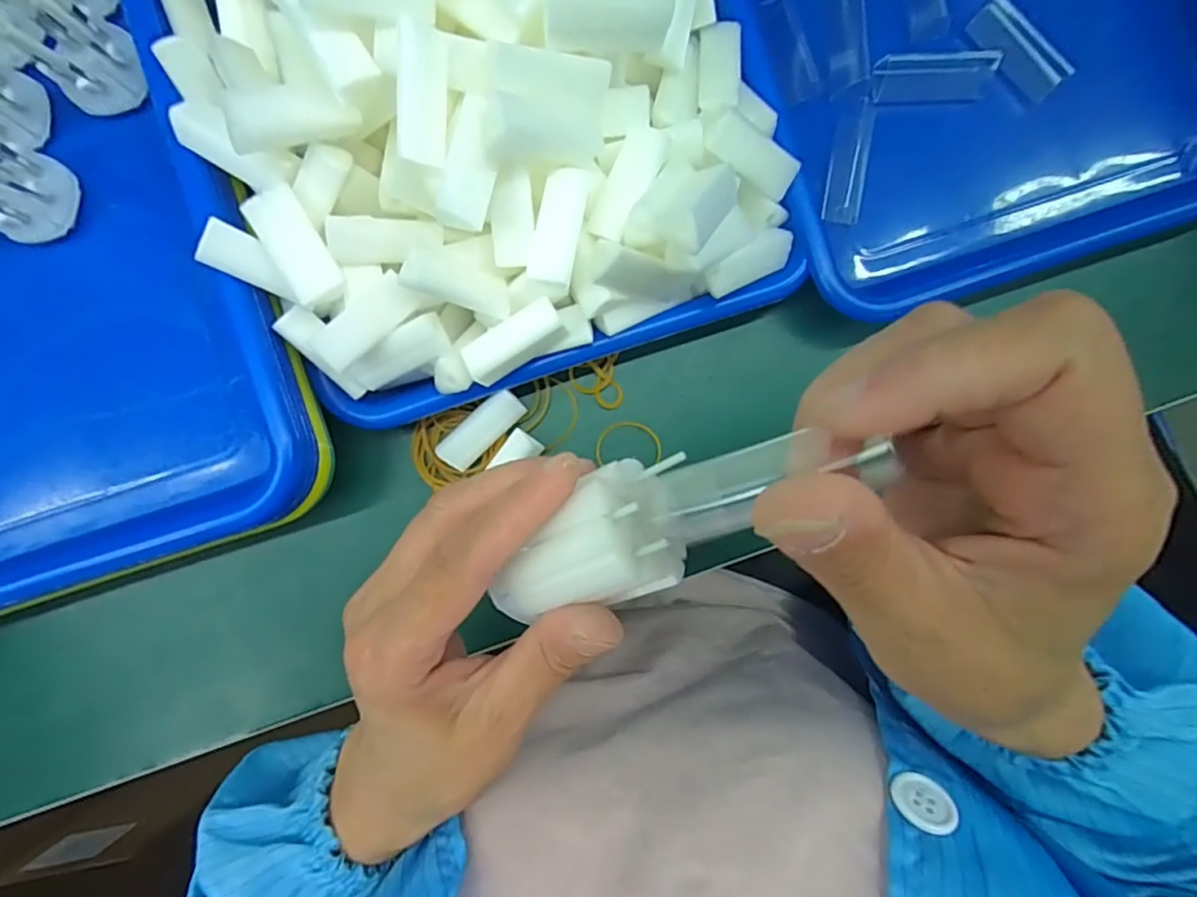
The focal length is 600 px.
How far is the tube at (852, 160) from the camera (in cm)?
29.4
